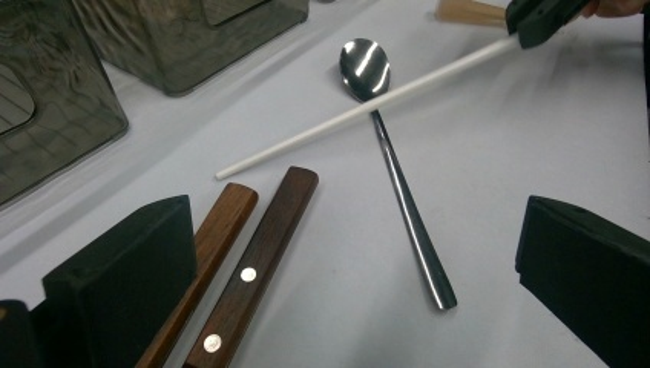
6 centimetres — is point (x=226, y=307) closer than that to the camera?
No

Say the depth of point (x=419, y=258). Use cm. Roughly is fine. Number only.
15

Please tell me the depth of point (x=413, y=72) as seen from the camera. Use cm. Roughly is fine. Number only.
25

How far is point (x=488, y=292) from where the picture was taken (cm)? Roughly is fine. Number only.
14

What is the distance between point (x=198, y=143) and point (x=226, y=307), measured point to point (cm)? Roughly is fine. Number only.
10

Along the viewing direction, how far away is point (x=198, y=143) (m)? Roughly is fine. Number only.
0.19

